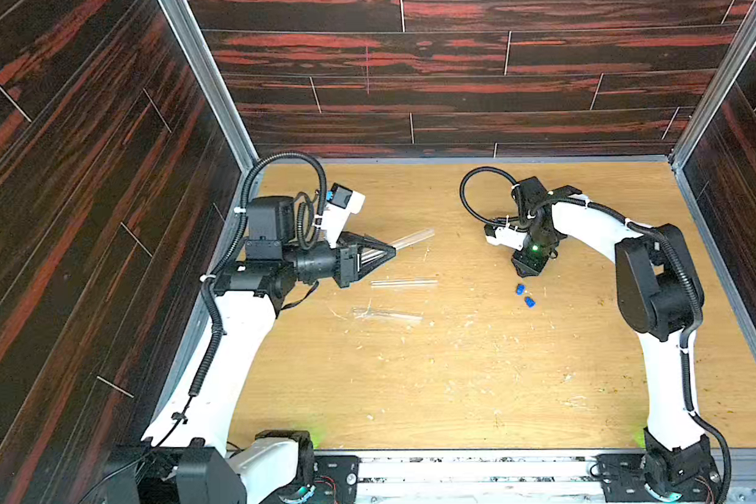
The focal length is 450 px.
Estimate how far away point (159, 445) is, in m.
0.399
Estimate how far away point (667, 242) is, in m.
0.586
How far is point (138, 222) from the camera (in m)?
0.815
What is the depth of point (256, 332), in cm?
51.7
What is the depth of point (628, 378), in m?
0.859
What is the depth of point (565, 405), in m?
0.829
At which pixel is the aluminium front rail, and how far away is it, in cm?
(423, 490), 75.1 cm
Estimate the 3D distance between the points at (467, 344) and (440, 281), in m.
0.148
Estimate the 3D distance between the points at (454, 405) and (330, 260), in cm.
38.6
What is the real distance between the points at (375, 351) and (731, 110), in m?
0.970
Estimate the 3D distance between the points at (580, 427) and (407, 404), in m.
0.315
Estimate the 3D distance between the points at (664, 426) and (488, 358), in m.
0.329
